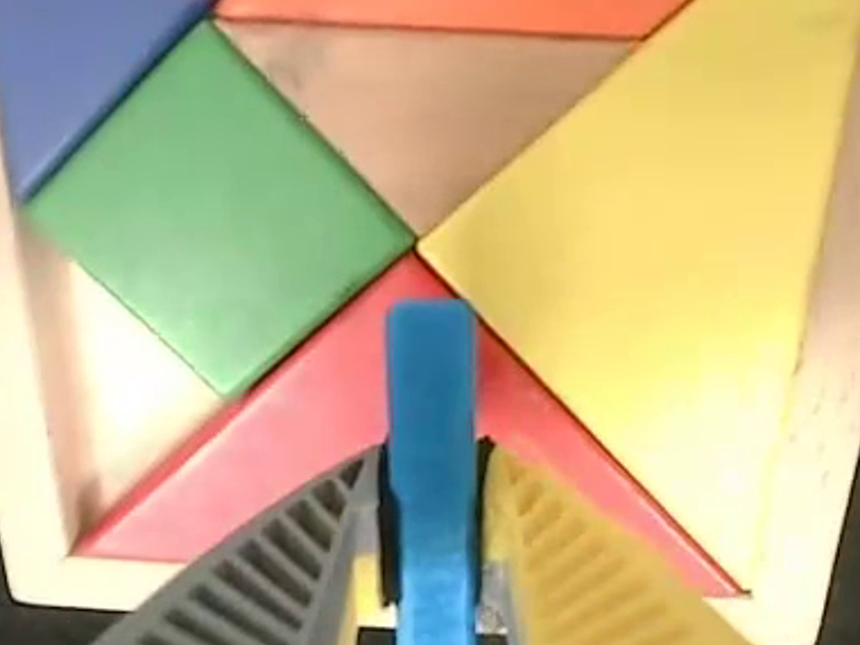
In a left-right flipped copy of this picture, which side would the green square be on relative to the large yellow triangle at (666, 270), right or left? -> right
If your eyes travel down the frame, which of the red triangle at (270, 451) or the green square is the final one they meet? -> the red triangle
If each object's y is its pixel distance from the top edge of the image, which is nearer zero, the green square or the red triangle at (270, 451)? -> the green square
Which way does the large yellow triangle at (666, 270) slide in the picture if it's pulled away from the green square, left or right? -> right
